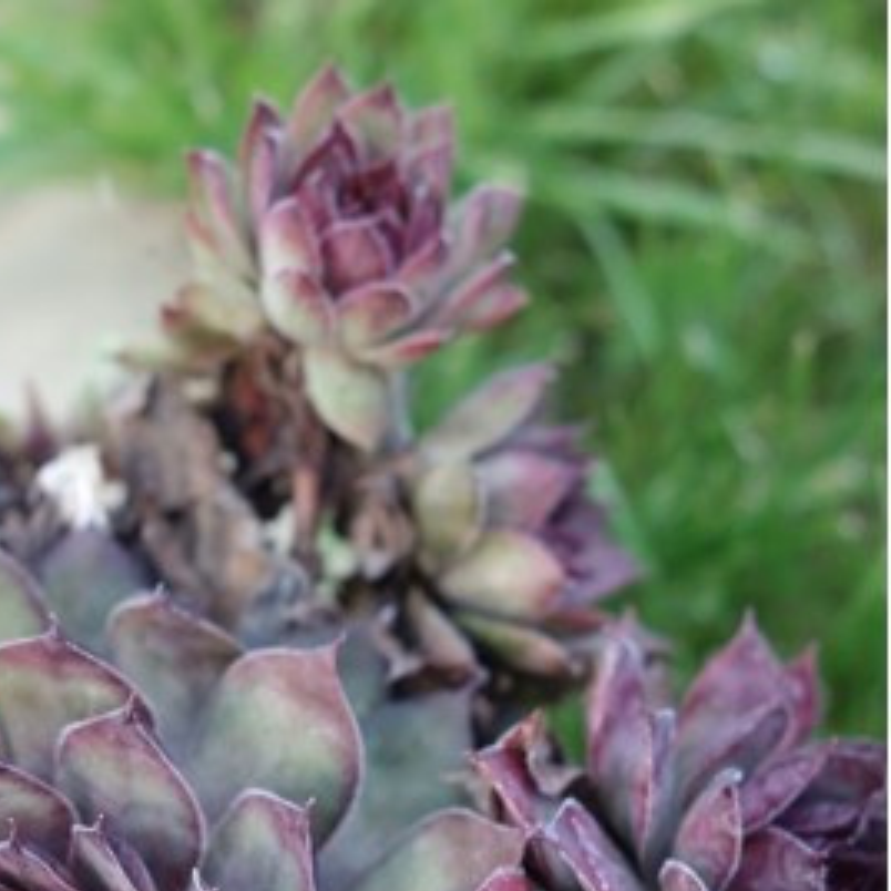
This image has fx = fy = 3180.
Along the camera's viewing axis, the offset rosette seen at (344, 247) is 34 cm out.
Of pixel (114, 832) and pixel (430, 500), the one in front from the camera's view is pixel (114, 832).
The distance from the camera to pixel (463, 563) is 36 cm.
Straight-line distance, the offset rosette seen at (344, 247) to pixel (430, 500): 3 cm.
